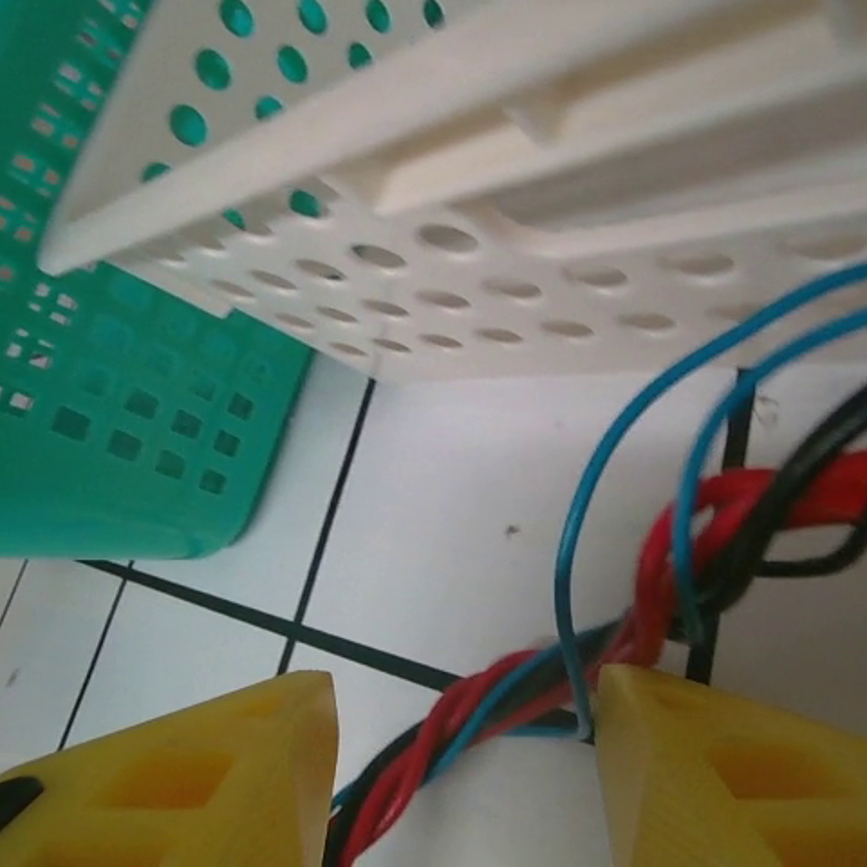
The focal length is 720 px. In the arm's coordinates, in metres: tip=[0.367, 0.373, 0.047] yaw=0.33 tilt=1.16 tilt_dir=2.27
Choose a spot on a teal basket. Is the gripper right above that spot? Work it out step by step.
Teal basket: pixel (76, 414)
Going straight down, the gripper lands at: (592, 735)
Gap right in the image ~ -0.080 m
Gap up in the image ~ 0.065 m
Image right, in the arm's axes = (cos(yaw), sin(yaw)) = (cos(0.33), sin(0.33)) = (0.946, 0.324)
Image up, in the arm's axes = (-sin(yaw), cos(yaw)) = (-0.324, 0.946)
Move = gap right * image right + gap up * image up = -0.080 * (0.946, 0.324) + 0.065 * (-0.324, 0.946) = (-0.097, 0.036) m
Target = tip + move = (0.367, 0.373) + (-0.097, 0.036) = (0.270, 0.409) m
Length of the move = sqrt((-0.097)**2 + 0.036**2) = 0.103 m
Lined up (within 0.02 m)? 0.103 >= 0.02, so no
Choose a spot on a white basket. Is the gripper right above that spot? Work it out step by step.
White basket: pixel (842, 112)
Going straight down, the gripper lands at: (592, 735)
Gap right in the image ~ 0.064 m
Gap up in the image ~ 0.031 m
Image right, in the arm's axes = (cos(yaw), sin(yaw)) = (cos(0.33), sin(0.33)) = (0.946, 0.324)
Image up, in the arm's axes = (-sin(yaw), cos(yaw)) = (-0.324, 0.946)
Move = gap right * image right + gap up * image up = 0.064 * (0.946, 0.324) + 0.031 * (-0.324, 0.946) = (0.051, 0.050) m
Target = tip + move = (0.367, 0.373) + (0.051, 0.050) = (0.418, 0.423) m
Length of the move = sqrt(0.051**2 + 0.050**2) = 0.071 m
Lined up (within 0.02 m)? 0.071 >= 0.02, so no
